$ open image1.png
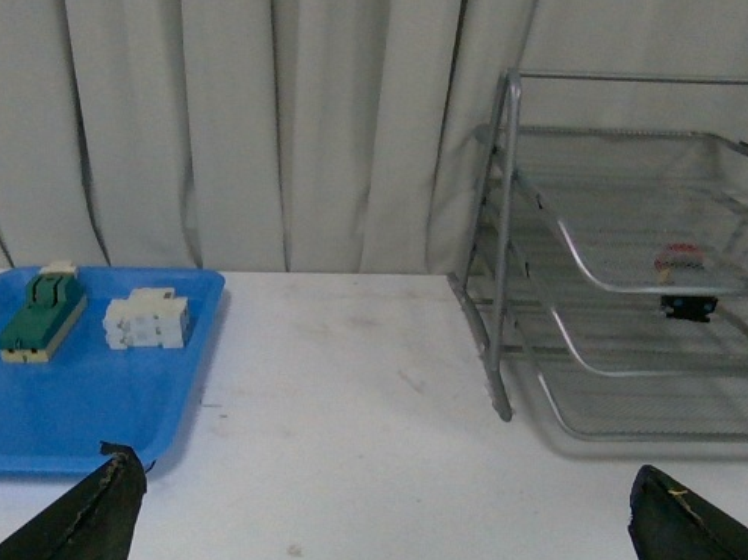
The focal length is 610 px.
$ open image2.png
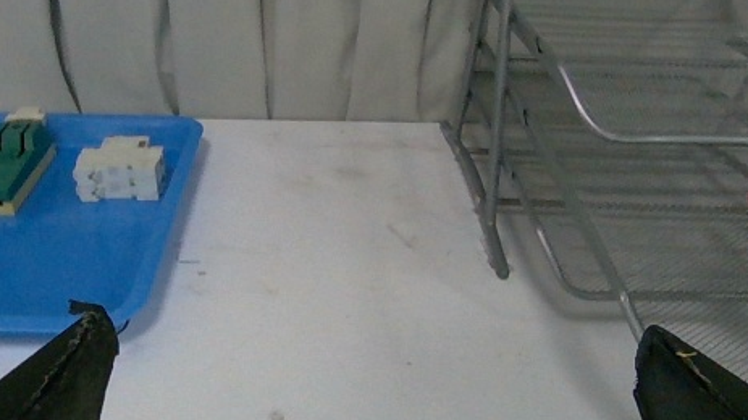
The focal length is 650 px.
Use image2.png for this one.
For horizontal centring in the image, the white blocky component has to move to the right.
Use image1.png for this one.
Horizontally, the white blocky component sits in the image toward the left.
